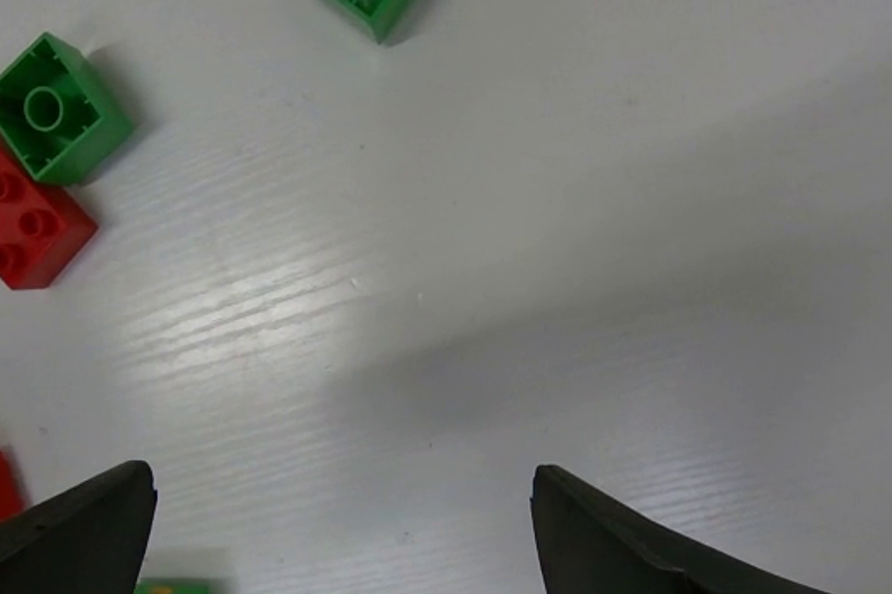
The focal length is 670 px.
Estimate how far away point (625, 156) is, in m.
0.20
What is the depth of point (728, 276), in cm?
20.5
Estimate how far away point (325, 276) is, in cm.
22.4
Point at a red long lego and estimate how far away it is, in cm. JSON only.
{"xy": [24, 225], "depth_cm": 21.5}
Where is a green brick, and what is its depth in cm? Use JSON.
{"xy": [51, 107], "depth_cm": 21.1}
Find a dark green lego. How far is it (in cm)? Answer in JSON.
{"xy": [371, 17], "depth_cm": 18.5}
